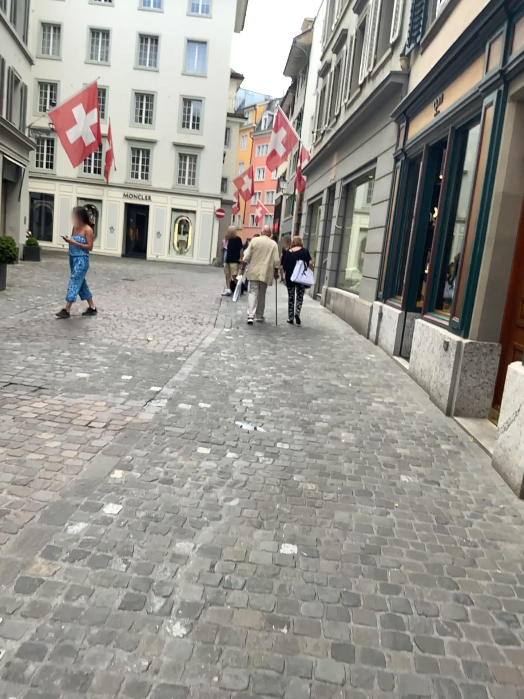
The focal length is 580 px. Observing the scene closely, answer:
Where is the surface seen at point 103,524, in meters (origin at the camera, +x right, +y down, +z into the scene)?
(-0.73, 0.85, 2.73)

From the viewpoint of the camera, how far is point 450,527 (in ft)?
10.1

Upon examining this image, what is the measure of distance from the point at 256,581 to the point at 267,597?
0.37 ft

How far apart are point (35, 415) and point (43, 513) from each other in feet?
4.78

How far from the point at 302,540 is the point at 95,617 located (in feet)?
3.47

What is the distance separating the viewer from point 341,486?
3.47 meters

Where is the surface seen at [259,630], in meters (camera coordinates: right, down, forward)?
(-0.01, 1.04, 2.11)

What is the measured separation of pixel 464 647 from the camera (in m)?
2.13

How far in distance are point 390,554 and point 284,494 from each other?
75 centimetres

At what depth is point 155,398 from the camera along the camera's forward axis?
15.7ft

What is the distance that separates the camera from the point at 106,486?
3.12m

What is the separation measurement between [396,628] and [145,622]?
0.93 metres

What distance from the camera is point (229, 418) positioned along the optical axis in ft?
15.0

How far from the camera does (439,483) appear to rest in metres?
3.64

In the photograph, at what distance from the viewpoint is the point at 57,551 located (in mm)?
2463

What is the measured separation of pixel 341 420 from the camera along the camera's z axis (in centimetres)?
478

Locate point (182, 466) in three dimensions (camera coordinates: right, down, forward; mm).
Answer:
(-471, 754, 3525)
